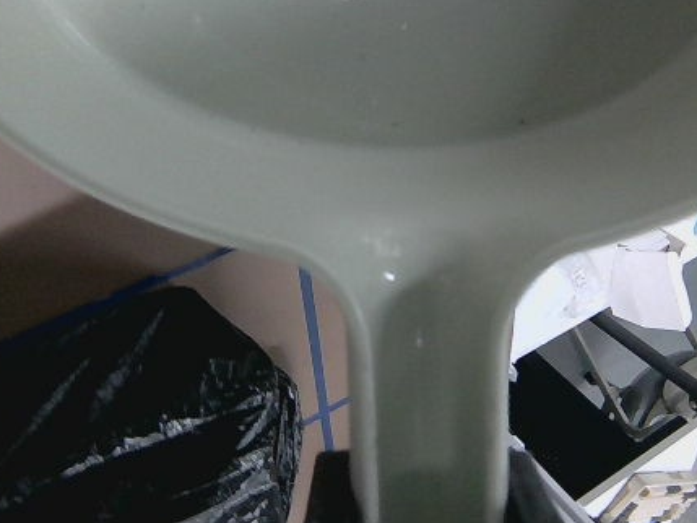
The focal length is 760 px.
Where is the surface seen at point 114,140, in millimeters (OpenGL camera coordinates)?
(-50, 26, -161)

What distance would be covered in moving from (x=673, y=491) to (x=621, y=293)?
99.8 cm

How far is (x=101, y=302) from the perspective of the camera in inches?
20.66

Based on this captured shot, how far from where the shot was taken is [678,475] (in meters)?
1.705

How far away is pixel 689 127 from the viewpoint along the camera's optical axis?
173 mm

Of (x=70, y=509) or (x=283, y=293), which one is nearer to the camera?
(x=70, y=509)

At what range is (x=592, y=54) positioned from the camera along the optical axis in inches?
7.64

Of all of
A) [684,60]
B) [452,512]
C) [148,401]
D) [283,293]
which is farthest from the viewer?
[283,293]

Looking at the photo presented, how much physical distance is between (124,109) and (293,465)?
1.526ft

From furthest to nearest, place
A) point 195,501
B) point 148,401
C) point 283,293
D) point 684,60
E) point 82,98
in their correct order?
1. point 283,293
2. point 195,501
3. point 148,401
4. point 684,60
5. point 82,98

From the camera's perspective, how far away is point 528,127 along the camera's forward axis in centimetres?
19.5

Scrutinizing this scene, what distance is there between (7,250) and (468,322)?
398 millimetres

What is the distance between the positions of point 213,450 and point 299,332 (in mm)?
169

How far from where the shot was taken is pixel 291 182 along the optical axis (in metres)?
0.173

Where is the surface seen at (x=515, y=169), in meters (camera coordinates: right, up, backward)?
(0.040, 0.022, -0.181)

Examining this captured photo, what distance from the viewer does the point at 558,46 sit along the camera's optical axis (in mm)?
195

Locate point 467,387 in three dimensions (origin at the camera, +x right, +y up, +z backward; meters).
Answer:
(0.022, -0.023, -0.141)

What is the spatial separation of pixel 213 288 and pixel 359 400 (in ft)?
1.428

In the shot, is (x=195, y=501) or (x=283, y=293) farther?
(x=283, y=293)

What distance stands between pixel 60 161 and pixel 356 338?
6.5 cm

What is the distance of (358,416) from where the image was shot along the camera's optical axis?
0.142 meters

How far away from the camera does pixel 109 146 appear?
15.7 cm
